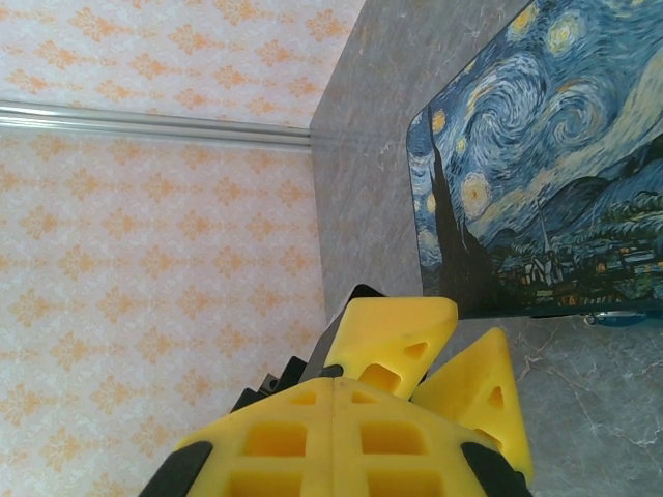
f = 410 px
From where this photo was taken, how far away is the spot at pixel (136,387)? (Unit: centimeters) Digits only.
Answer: 64.6
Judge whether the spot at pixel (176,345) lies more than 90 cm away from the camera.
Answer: Nope
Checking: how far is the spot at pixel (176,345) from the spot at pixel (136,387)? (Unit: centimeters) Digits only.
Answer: 8.7
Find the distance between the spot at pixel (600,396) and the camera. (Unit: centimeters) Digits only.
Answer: 21.7
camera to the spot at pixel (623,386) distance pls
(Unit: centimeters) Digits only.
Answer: 20.6
